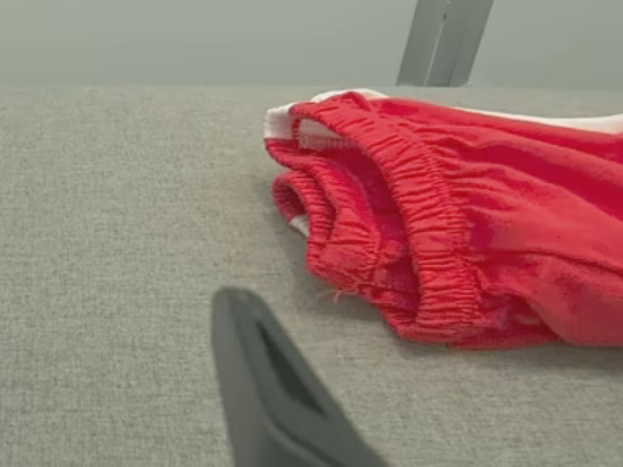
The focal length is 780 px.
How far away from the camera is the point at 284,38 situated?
0.815m

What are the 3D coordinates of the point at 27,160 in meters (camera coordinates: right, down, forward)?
(-0.132, -0.037, 0.357)

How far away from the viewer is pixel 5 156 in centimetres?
35.7

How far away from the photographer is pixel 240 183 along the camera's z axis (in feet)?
1.200

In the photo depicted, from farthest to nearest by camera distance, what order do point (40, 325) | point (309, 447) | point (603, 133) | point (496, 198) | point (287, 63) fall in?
point (287, 63) → point (603, 133) → point (496, 198) → point (40, 325) → point (309, 447)

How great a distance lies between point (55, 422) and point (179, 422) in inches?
1.51

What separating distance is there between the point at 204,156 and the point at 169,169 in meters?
0.023

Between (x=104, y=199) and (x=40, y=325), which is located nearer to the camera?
(x=40, y=325)

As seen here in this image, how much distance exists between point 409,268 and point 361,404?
0.177ft

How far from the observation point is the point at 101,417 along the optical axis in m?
0.234

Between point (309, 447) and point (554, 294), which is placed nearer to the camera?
point (309, 447)

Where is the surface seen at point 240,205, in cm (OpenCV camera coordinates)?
(-3.0, -1.2, 34.8)

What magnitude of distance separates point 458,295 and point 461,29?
2.084 feet

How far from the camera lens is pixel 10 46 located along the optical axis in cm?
72.8

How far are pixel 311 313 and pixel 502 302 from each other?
0.060m

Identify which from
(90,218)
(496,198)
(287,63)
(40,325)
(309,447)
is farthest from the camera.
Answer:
(287,63)

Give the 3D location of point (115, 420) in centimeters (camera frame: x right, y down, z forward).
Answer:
(-5.8, 5.8, 23.5)

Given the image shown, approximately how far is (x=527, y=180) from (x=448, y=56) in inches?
24.05

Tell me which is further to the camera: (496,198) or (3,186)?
(3,186)

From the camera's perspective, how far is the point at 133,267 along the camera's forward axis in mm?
297

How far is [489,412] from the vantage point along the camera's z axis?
0.272 metres

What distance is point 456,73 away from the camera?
895 mm

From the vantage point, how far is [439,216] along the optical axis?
28.7 cm
